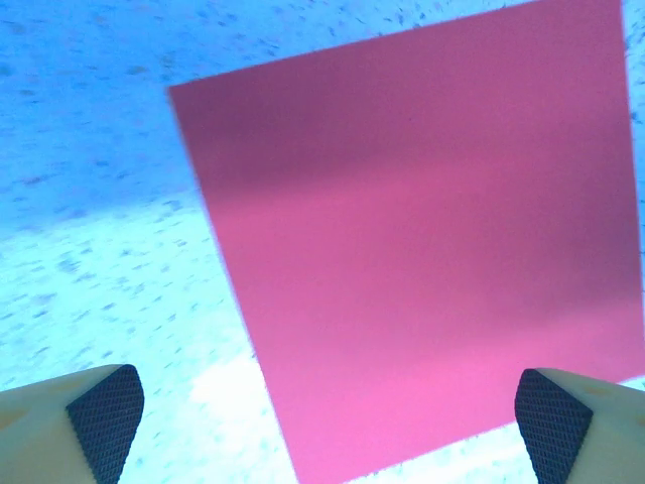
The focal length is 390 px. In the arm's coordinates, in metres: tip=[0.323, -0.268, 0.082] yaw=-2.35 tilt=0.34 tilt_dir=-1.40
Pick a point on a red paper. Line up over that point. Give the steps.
Red paper: at (419, 196)
Spot straight below the gripper: (292, 284)
Error right in the image ≈ 0.057 m
Error up in the image ≈ 0.036 m
Image right, in the arm's axes = (cos(yaw), sin(yaw)) = (cos(-2.35), sin(-2.35)) = (-0.703, -0.711)
Image up, in the arm's axes = (-sin(yaw), cos(yaw)) = (0.711, -0.703)
Move = error right × image right + error up × image up = 0.057 × (-0.703, -0.711) + 0.036 × (0.711, -0.703) = (-0.014, -0.066) m
Target = tip + move = (0.323, -0.268) + (-0.014, -0.066) = (0.309, -0.334) m
Length of the move = √((-0.014)² + (-0.066)²) = 0.067 m
Lined up already (within 0.02 m)? 0.067 ≥ 0.02, so no
